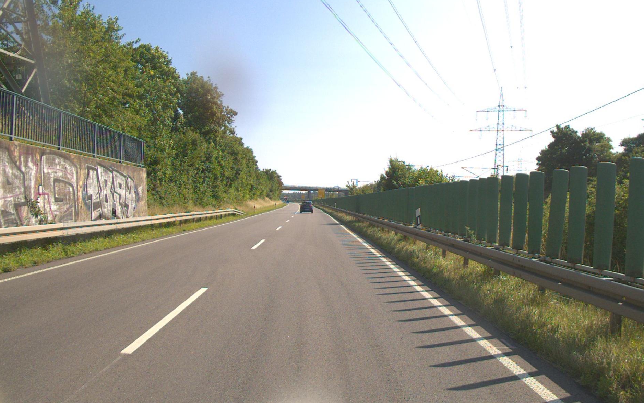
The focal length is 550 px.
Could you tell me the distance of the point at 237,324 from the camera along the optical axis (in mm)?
6828

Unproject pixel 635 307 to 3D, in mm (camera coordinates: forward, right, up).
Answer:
(5197, 2955, -952)

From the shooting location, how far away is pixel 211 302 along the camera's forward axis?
822 cm

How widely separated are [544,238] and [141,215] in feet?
58.5

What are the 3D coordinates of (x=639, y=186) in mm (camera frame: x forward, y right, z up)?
(5817, 3353, 147)

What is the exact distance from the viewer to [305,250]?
16870 millimetres

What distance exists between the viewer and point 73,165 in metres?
16.3

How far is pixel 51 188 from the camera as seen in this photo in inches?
589

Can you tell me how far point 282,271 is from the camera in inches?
469

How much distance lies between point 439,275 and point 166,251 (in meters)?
8.64

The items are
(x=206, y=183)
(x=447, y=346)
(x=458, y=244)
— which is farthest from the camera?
(x=206, y=183)

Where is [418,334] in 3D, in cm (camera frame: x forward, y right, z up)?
(641, 112, -147)

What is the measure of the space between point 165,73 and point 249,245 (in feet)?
74.7

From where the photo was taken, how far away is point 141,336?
6.17 meters

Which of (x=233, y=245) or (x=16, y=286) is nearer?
(x=16, y=286)

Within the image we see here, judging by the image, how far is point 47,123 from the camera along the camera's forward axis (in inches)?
590

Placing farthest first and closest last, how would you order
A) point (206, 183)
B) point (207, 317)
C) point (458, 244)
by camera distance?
point (206, 183), point (458, 244), point (207, 317)

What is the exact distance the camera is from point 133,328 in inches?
258

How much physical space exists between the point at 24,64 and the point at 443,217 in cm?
1759

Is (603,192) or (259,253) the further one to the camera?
(259,253)

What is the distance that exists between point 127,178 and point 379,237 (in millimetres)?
9912

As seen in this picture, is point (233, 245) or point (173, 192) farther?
point (173, 192)

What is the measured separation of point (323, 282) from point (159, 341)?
4.75m
